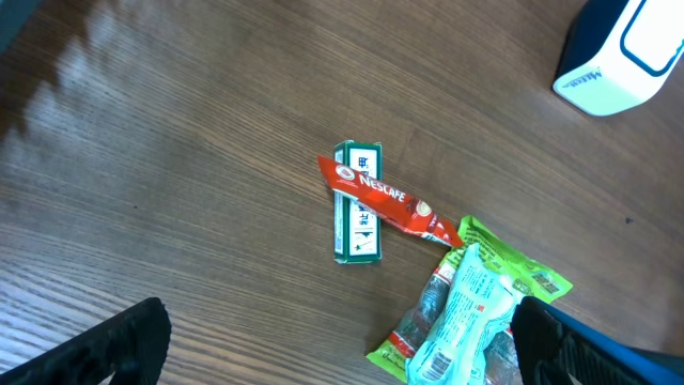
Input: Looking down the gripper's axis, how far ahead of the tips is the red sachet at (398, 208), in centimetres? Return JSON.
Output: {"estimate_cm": 18}
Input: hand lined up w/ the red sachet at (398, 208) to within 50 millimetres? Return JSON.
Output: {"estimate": false}
